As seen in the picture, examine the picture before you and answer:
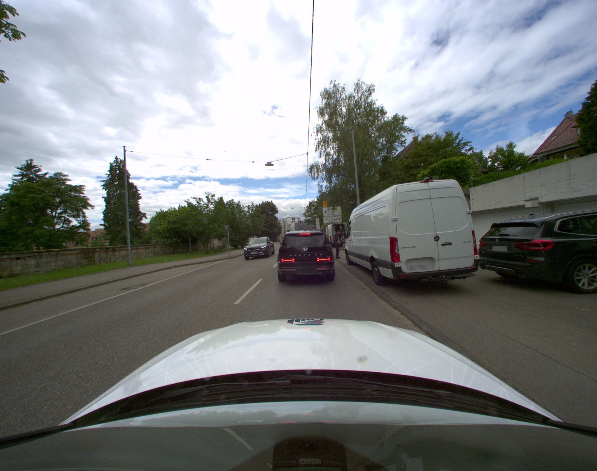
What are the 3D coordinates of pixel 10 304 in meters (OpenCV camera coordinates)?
(-8.61, 2.05, 6.58)

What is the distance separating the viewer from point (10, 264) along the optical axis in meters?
11.5

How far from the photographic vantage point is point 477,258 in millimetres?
5024

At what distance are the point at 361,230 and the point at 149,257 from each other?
23.3 meters

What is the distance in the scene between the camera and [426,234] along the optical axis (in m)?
5.03

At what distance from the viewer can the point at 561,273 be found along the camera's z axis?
451cm

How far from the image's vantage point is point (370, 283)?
6.62 meters

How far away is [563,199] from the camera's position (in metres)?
8.31

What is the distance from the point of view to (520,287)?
16.6 feet

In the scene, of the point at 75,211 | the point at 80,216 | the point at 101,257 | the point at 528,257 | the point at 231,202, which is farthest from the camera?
the point at 75,211

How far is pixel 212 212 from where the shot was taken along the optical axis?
82.5 feet

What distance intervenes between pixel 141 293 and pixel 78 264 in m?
12.7

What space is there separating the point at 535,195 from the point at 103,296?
16340 mm

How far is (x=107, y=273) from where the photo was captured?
12.4m

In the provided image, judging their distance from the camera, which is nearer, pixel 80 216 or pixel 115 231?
pixel 80 216

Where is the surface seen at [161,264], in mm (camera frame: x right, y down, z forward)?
(-10018, 2133, 15816)

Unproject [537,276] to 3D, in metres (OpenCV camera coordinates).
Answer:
(4.87, 0.87, 4.63)

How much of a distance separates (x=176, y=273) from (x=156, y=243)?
18715 millimetres

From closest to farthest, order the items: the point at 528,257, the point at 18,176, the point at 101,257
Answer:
the point at 528,257
the point at 101,257
the point at 18,176

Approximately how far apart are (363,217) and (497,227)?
3497mm

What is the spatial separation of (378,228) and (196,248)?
34.2 meters

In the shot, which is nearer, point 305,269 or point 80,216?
point 305,269

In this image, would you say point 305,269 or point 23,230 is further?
point 23,230
